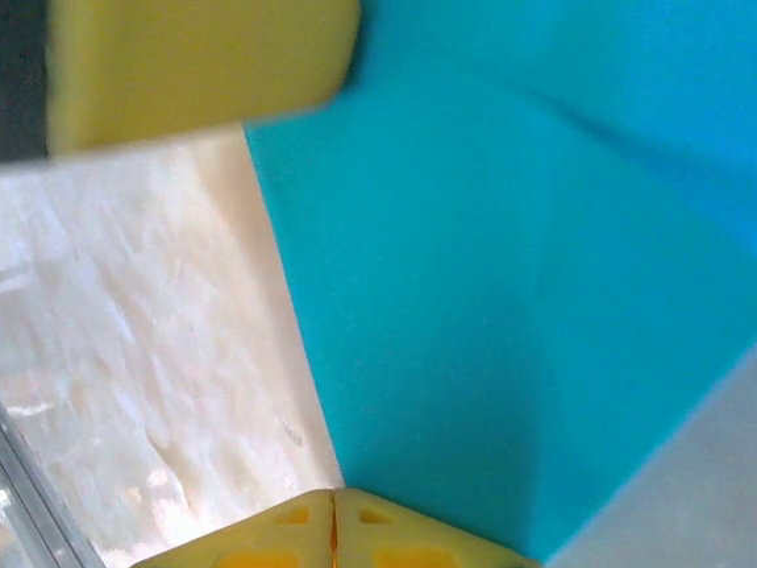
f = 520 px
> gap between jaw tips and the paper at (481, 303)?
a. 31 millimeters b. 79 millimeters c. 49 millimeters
c
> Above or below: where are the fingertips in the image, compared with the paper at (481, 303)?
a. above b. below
b
